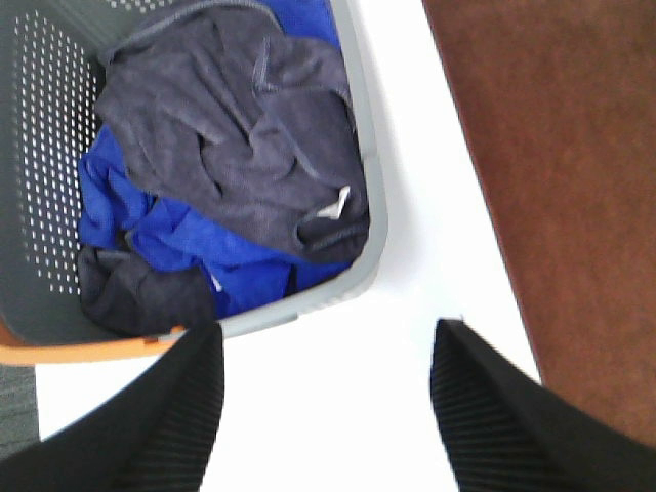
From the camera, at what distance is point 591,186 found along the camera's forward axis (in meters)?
0.454

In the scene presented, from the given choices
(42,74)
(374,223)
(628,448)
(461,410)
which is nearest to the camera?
(628,448)

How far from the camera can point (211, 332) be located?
108 millimetres

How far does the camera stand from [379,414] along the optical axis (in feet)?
1.424

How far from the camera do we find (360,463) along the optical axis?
1.402 feet

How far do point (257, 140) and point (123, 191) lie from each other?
0.132 m

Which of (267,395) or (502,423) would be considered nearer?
(502,423)

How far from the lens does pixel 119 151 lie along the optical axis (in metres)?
0.436

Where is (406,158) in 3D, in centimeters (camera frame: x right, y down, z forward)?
(7.8, -6.3, 48.7)

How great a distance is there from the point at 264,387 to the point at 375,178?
257mm

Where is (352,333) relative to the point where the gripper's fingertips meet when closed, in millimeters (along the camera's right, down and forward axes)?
(24, 67, 333)

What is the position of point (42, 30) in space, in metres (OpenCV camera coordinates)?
(-0.242, -0.165, 0.436)

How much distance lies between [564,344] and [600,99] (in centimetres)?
22.8

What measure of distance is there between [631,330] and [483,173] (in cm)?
17.8

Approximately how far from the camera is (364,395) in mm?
440

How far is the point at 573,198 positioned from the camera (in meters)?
0.454

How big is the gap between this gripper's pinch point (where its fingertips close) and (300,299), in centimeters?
14.9

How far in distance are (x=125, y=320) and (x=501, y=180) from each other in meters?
0.345

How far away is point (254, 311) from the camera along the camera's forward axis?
0.274m

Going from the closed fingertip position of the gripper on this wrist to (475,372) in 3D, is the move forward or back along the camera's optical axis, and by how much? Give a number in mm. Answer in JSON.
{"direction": "back", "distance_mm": 28}

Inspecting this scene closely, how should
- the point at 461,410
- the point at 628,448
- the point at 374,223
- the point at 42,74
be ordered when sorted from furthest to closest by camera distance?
the point at 42,74 > the point at 374,223 > the point at 461,410 > the point at 628,448

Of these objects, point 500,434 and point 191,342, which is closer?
point 500,434

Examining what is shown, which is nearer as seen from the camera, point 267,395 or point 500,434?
point 500,434

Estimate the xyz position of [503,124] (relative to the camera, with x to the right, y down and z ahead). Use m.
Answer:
(0.168, -0.094, 0.481)

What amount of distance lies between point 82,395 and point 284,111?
12.76 inches

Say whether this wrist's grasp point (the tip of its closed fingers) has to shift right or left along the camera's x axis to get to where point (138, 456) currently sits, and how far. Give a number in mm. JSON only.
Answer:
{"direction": "left", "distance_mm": 25}

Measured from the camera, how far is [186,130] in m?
0.415
